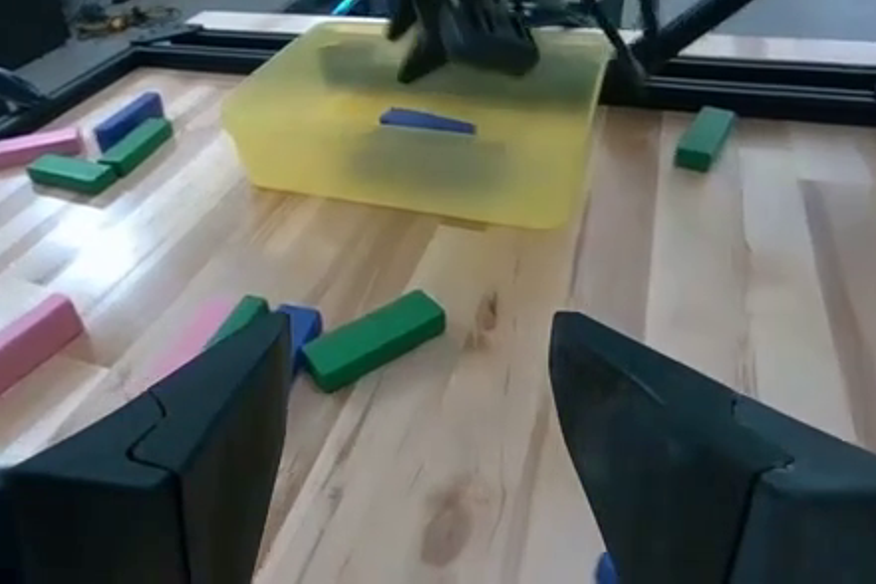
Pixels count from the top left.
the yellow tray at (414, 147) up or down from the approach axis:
down
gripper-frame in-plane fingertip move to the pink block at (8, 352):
0.202 meters left, 0.120 meters down
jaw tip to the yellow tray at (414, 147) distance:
0.309 meters
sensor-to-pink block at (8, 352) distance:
0.338 meters
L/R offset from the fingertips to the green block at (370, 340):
0.011 meters left
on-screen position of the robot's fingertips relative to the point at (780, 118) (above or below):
below
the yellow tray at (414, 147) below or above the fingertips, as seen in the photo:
above
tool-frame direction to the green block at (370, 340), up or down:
down
